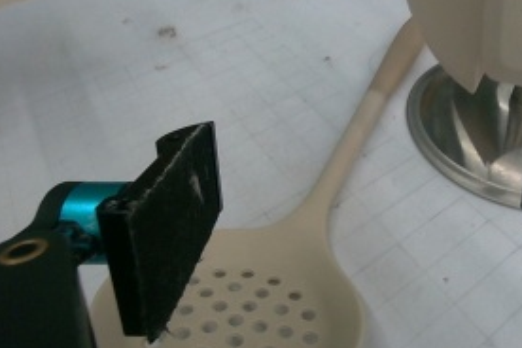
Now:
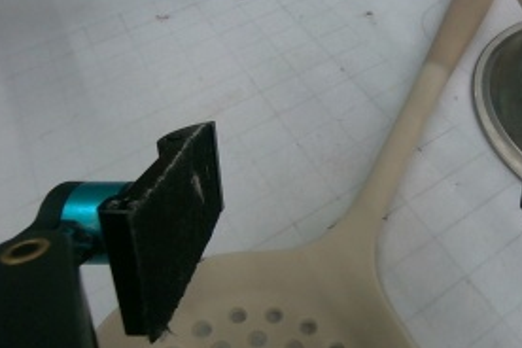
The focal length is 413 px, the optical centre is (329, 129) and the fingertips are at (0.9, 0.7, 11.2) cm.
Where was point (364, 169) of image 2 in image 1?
[321, 172]
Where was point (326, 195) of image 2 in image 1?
[290, 192]
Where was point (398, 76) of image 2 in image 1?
[348, 103]
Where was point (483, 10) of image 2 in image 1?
[415, 52]
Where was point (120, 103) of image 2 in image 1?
[125, 133]
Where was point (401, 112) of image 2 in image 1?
[349, 126]
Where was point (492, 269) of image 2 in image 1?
[418, 237]
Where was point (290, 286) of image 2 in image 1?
[260, 255]
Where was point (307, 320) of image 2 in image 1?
[273, 278]
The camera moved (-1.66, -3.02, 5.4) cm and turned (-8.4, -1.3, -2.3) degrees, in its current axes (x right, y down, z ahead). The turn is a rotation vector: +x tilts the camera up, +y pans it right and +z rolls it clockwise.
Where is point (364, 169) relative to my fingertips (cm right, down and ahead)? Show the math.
Same point in image 1: (321, 172)
Lens distortion: small
Without the rotation = (321, 172) rotated by (8.4, 1.3, 2.3) degrees = (330, 111)
Shift in y = 111 - 169 = -58 px
Pixels from centre = 111 - 129 = -18 px
Depth = (focal length · move down - pixels from centre · move ahead) / shift = (413 · (-3.02) - (-18) · 5.4) / (-58) = (-1247.26 - (-97.2)) / (-58) = -1150.06 / (-58) = 19.8 cm
Right of the camera = (x - centre x) · depth / focal length = (364 - 329) · 19.8 / 413 = 1.7 cm
Down from the camera = (y - centre y) · depth / focal length = (169 - 129) · 19.8 / 413 = 1.9 cm
From the fingertips = (right, down, depth) - fingertips = (1.7, 1.9, 19.8) - (0.9, 0.7, 11.2) = (0.8, 1.2, 8.6) cm
Is that point where the fingertips would close? no
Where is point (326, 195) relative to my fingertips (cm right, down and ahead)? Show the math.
Same point in image 1: (290, 192)
Lens distortion: small
Without the rotation = (290, 192) rotated by (8.4, 1.3, 2.3) degrees = (299, 130)
Shift in y = 130 - 195 = -65 px
Pixels from centre = 130 - 129 = 1 px
Depth = (focal length · move down - pixels from centre · move ahead) / shift = (413 · (-3.02) - 1 · 5.4) / (-65) = (-1247.26 - 5.4) / (-65) = -1252.66 / (-65) = 19.3 cm
Right of the camera = (x - centre x) · depth / focal length = (326 - 329) · 19.3 / 413 = -0.1 cm
Down from the camera = (y - centre y) · depth / focal length = (195 - 129) · 19.3 / 413 = 3.1 cm
From the fingertips = (right, down, depth) - fingertips = (-0.1, 3.1, 19.3) - (0.9, 0.7, 11.2) = (-1.0, 2.4, 8.1) cm
Is that point where the fingertips would close? no
